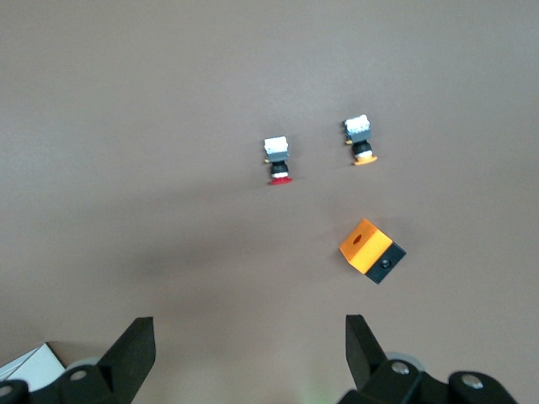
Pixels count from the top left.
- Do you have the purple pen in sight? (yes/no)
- No
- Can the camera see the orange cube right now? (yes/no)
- Yes
